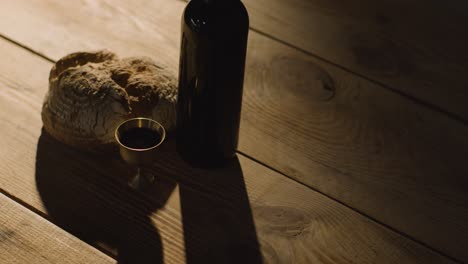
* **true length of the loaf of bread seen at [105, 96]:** 16.4 centimetres.
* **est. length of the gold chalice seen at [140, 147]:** 8.4 centimetres.
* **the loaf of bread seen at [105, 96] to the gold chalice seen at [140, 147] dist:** 7.8 centimetres.
